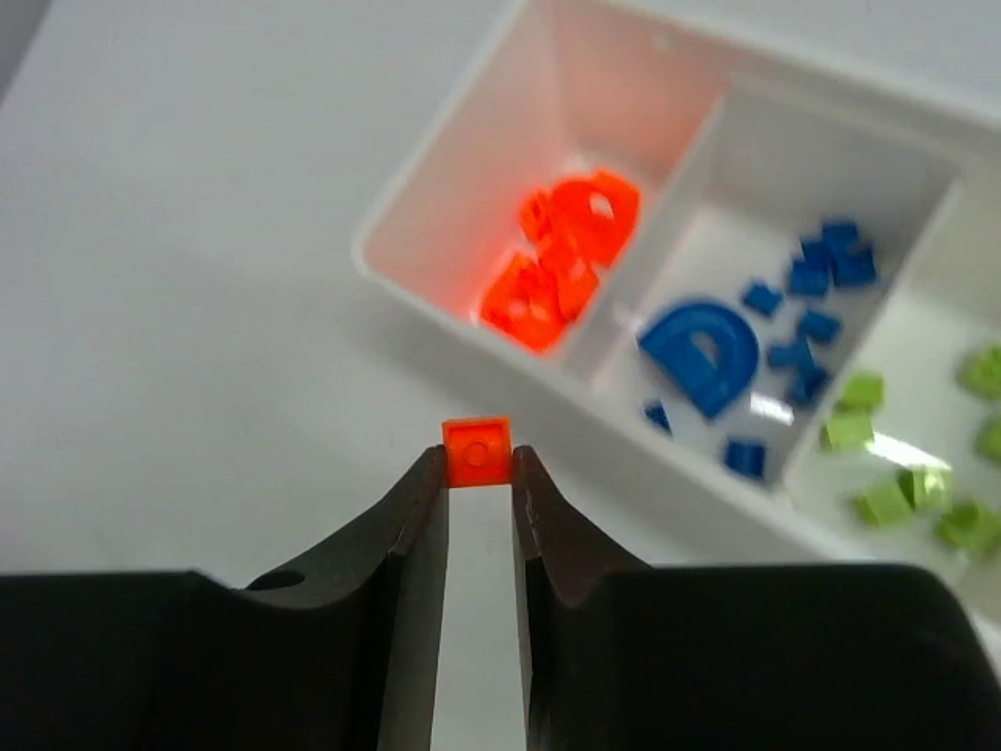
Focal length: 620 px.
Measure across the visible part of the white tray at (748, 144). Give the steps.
True span: about 14.1 cm
Opposite edges: (668, 467), (854, 79)
Span in pixels = sqrt((854 - 668)^2 + (467 - 79)^2) = 430 px
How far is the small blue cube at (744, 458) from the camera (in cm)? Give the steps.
True span: about 1.6 cm
Opposite edges: (724, 457), (763, 460)
Span in pixels = sqrt((763 - 724)^2 + (460 - 457)^2) = 39 px
Distance = focal length * true span / span in pixels = 620 * 1.6 / 39 = 25.4 cm
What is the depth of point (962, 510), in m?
0.23
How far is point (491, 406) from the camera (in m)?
0.30
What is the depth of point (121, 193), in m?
0.41
